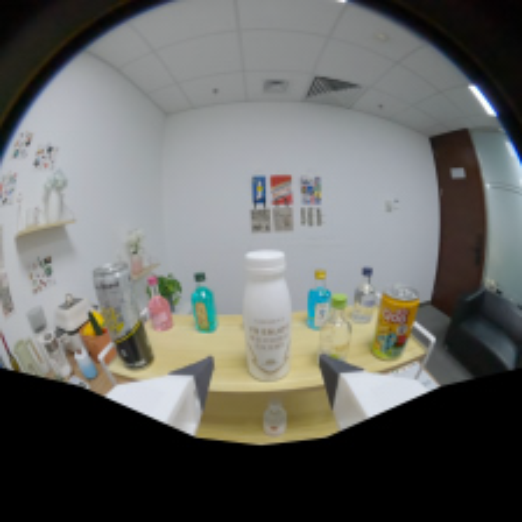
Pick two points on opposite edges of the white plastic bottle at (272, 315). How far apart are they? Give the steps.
Real size ≈ 4.7 cm
Edges: (243, 315), (290, 315)
Apparent size = 290 - 243 = 47 px
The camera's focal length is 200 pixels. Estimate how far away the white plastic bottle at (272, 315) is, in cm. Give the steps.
Distance = focal length × real size / apparent size = 200 × 4.7 / 47 = 20.0 cm
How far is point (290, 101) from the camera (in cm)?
169.1
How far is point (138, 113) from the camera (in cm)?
114.3
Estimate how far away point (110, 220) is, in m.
1.08
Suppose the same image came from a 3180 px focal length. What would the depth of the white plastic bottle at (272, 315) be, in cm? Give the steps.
Distance = focal length × real size / apparent size = 3180 × 4.7 / 47 = 318.0 cm
